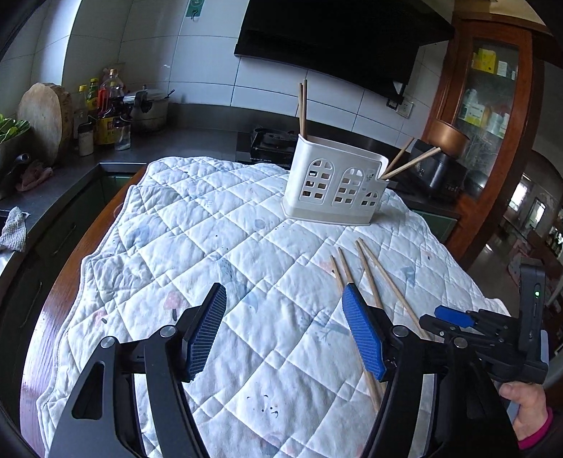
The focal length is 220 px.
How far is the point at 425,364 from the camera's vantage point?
6.0 centimetres

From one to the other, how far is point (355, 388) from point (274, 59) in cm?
110.7

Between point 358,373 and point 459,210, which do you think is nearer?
point 358,373

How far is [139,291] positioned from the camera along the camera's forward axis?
0.210 m

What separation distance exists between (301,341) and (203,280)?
132 millimetres

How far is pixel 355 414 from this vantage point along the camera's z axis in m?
0.147

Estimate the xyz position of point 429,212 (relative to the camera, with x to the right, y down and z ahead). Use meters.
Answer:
(0.660, -0.075, 0.836)

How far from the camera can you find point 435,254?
0.423m

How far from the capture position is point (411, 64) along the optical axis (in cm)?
79.6

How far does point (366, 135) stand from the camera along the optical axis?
1138 millimetres

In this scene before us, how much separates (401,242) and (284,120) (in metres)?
0.848

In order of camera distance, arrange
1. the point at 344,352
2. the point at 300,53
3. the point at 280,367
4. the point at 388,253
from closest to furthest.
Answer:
the point at 280,367, the point at 344,352, the point at 388,253, the point at 300,53

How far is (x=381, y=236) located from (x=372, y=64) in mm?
951

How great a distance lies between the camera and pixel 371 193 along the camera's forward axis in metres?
0.406

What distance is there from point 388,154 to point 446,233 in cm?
58.4

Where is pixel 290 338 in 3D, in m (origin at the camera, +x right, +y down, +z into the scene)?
(0.009, 0.114, 0.213)

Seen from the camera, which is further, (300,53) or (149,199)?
(300,53)

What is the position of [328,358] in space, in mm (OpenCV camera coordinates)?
(48, 134, 198)

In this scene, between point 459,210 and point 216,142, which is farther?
point 459,210

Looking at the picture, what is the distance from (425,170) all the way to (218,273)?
105.7 cm

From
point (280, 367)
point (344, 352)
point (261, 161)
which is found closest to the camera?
point (280, 367)

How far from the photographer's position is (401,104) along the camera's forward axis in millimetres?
1024

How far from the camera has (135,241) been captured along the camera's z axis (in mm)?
269
